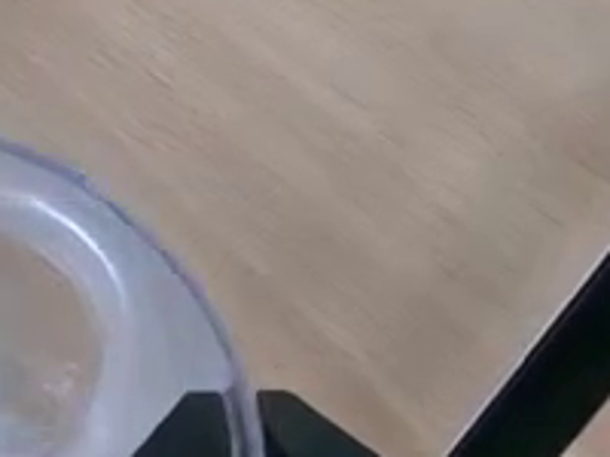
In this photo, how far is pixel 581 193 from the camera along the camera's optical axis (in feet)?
0.559

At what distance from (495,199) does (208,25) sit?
0.185 ft

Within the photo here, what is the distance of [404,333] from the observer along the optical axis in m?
0.172

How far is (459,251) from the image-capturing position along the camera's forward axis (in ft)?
0.563

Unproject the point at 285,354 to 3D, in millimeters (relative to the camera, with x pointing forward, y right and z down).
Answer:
(173, -4, 22)

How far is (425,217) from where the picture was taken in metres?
0.171

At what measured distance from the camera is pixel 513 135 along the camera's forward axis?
170 millimetres

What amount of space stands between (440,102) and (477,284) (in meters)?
0.031

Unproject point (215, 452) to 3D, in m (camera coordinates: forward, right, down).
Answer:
(0.086, -0.008, 0.020)

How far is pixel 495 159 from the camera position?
0.560 ft

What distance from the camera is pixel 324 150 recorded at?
171 millimetres

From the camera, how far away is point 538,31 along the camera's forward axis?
17.0 cm

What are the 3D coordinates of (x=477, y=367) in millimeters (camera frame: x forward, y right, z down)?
(172, 28, 24)

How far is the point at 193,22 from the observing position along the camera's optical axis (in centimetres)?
17.1
